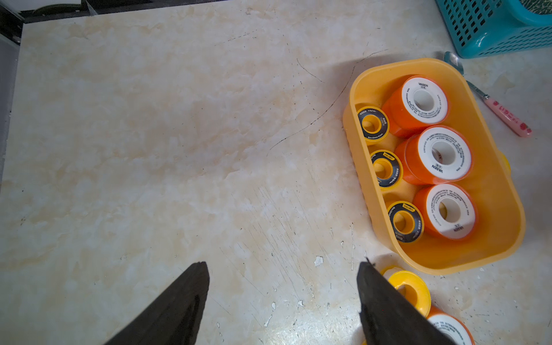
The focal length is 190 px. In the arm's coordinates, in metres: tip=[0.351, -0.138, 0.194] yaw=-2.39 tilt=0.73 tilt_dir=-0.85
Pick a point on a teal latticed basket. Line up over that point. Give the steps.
Teal latticed basket: pixel (491, 26)
Spot straight below the gripper: (275, 240)
Offset right in the image ≈ 0.314 m
Offset up in the image ≈ 0.277 m
Image right, in the arm's axes = (cos(yaw), sin(yaw)) = (cos(-2.39), sin(-2.39)) = (-0.731, -0.683)
Image up, in the arm's axes = (-sin(yaw), cos(yaw)) = (0.683, -0.731)
Move = offset right × image right + offset up × image up = 0.314 × (-0.731, -0.683) + 0.277 × (0.683, -0.731) = (-0.040, -0.417) m
Goal = tip + move = (0.351, -0.138) + (-0.040, -0.417) = (0.311, -0.555) m
Distance to move = √((-0.040)² + (-0.417)²) = 0.419 m
Lined up before moving (within 0.02 m)? 0.419 ≥ 0.02, so no
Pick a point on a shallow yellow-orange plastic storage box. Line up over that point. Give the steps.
Shallow yellow-orange plastic storage box: pixel (435, 255)
Spot straight below the gripper: (275, 240)
Offset right in the image ≈ 0.200 m
Offset up in the image ≈ -0.016 m
Image right, in the arm's axes = (cos(yaw), sin(yaw)) = (cos(-2.39), sin(-2.39)) = (-0.731, -0.683)
Image up, in the arm's axes = (-sin(yaw), cos(yaw)) = (0.683, -0.731)
Move = offset right × image right + offset up × image up = 0.200 × (-0.731, -0.683) + (-0.016) × (0.683, -0.731) = (-0.157, -0.125) m
Goal = tip + move = (0.351, -0.138) + (-0.157, -0.125) = (0.194, -0.263) m
Distance to move = √((-0.157)² + (-0.125)²) = 0.201 m
Lined up before moving (within 0.02 m)? 0.201 ≥ 0.02, so no
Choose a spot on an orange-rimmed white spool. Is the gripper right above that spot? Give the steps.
Orange-rimmed white spool: pixel (415, 108)
Spot straight below the gripper: (275, 240)
Offset right in the image ≈ 0.186 m
Offset up in the image ≈ 0.159 m
Image right, in the arm's axes = (cos(yaw), sin(yaw)) = (cos(-2.39), sin(-2.39)) = (-0.731, -0.683)
Image up, in the arm's axes = (-sin(yaw), cos(yaw)) = (0.683, -0.731)
Move = offset right × image right + offset up × image up = 0.186 × (-0.731, -0.683) + 0.159 × (0.683, -0.731) = (-0.027, -0.243) m
Goal = tip + move = (0.351, -0.138) + (-0.027, -0.243) = (0.324, -0.381) m
Distance to move = √((-0.027)² + (-0.243)²) = 0.244 m
Lined up (within 0.02 m)? 0.244 ≥ 0.02, so no
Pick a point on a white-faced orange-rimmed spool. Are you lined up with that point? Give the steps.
White-faced orange-rimmed spool: pixel (445, 322)
Spot straight below the gripper: (275, 240)
Offset right in the image ≈ 0.201 m
Offset up in the image ≈ -0.087 m
Image right, in the arm's axes = (cos(yaw), sin(yaw)) = (cos(-2.39), sin(-2.39)) = (-0.731, -0.683)
Image up, in the arm's axes = (-sin(yaw), cos(yaw)) = (0.683, -0.731)
Move = offset right × image right + offset up × image up = 0.201 × (-0.731, -0.683) + (-0.087) × (0.683, -0.731) = (-0.206, -0.074) m
Goal = tip + move = (0.351, -0.138) + (-0.206, -0.074) = (0.145, -0.212) m
Distance to move = √((-0.206)² + (-0.074)²) = 0.219 m
Lined up (within 0.02 m)? 0.219 ≥ 0.02, so no
